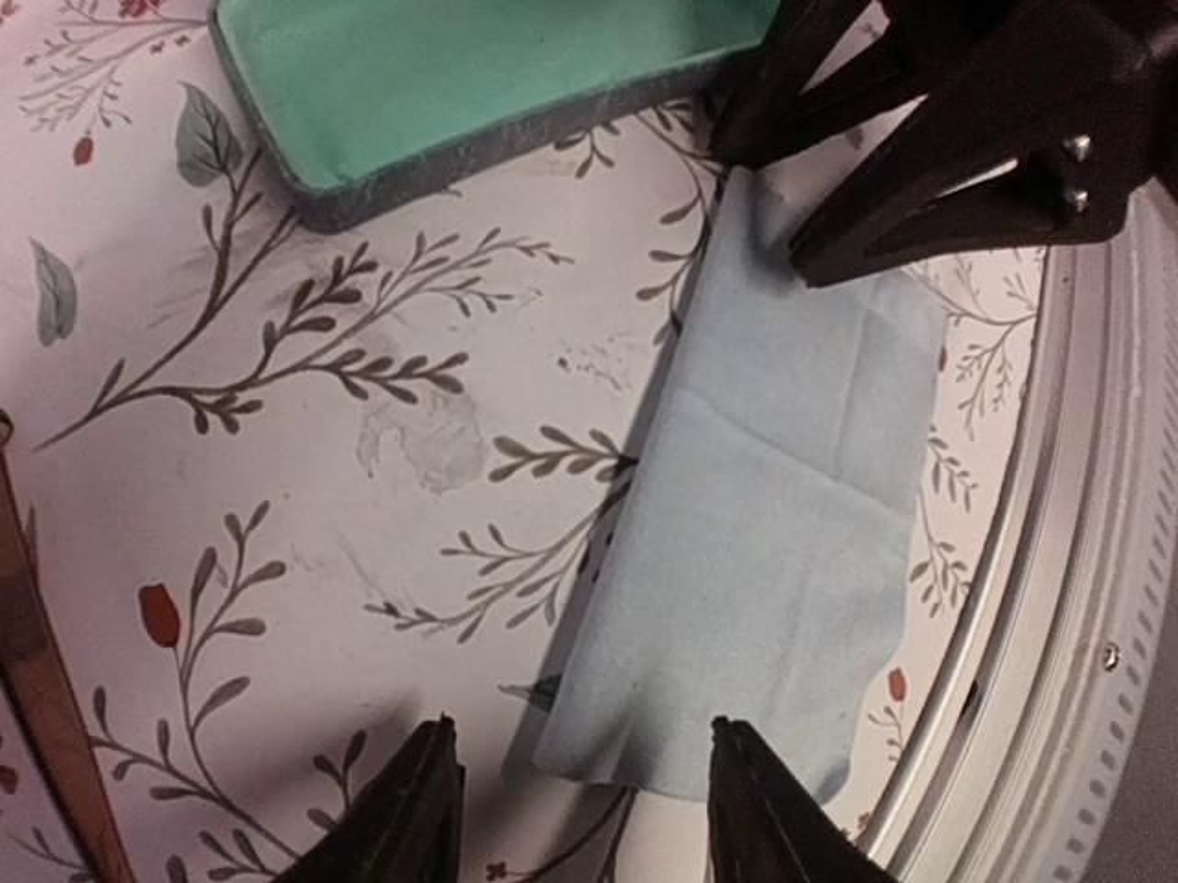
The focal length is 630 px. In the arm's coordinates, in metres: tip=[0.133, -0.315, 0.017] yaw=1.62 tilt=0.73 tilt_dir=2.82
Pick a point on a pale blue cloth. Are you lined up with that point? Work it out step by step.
Pale blue cloth: pixel (746, 602)
Where the gripper would land, going straight down: (566, 733)
Gap right in the picture ≈ 0.038 m
Gap up in the picture ≈ 0.023 m
Picture right, in the arm's axes = (cos(yaw), sin(yaw)) = (cos(1.62), sin(1.62)) = (-0.049, 0.999)
Picture up, in the arm's axes = (-sin(yaw), cos(yaw)) = (-0.999, -0.049)
Move = gap right × picture right + gap up × picture up = 0.038 × (-0.049, 0.999) + 0.023 × (-0.999, -0.049) = (-0.025, 0.037) m
Goal = tip + move = (0.133, -0.315) + (-0.025, 0.037) = (0.108, -0.278) m
Distance to move = √((-0.025)² + 0.037²) = 0.045 m
Lined up (within 0.02 m)? 0.045 ≥ 0.02, so no
